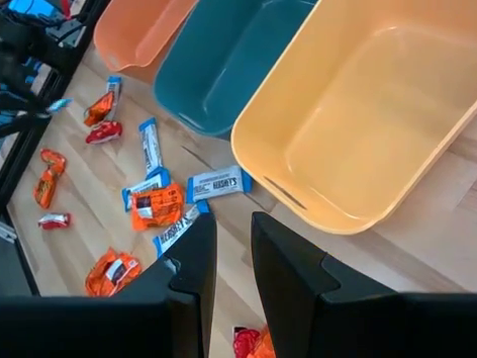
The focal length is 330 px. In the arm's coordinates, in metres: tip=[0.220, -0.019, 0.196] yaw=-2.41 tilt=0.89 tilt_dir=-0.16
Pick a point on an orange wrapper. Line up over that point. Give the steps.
Orange wrapper: pixel (158, 204)
Where the gripper would land: (380, 255)
Offset right in the image ≈ -0.245 m
Offset up in the image ≈ 0.070 m
Image right, in the arm's axes = (cos(yaw), sin(yaw)) = (cos(-2.41), sin(-2.41)) = (-0.744, -0.668)
Image up, in the arm's axes = (-sin(yaw), cos(yaw)) = (0.668, -0.744)
Move = offset right · image right + offset up · image up = -0.245 · (-0.744, -0.668) + 0.070 · (0.668, -0.744) = (0.229, 0.112) m
New position = tip + move = (0.220, -0.019) + (0.229, 0.112) = (0.449, 0.093) m
Length of the move = √(0.229² + 0.112²) = 0.255 m
Lined up to begin with (within 0.02 m)? 0.255 ≥ 0.02, so no
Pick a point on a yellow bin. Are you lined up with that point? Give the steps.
Yellow bin: pixel (396, 63)
Where the gripper would land: (380, 255)
Offset right in the image ≈ 0.037 m
Offset up in the image ≈ 0.166 m
Image right, in the arm's axes = (cos(yaw), sin(yaw)) = (cos(-2.41), sin(-2.41)) = (-0.744, -0.668)
Image up, in the arm's axes = (-sin(yaw), cos(yaw)) = (0.668, -0.744)
Move = offset right · image right + offset up · image up = 0.037 · (-0.744, -0.668) + 0.166 · (0.668, -0.744) = (0.083, -0.148) m
New position = tip + move = (0.220, -0.019) + (0.083, -0.148) = (0.303, -0.167) m
Length of the move = √(0.083² + (-0.148)²) = 0.170 m
Lined up (within 0.02 m)? 0.170 ≥ 0.02, so no
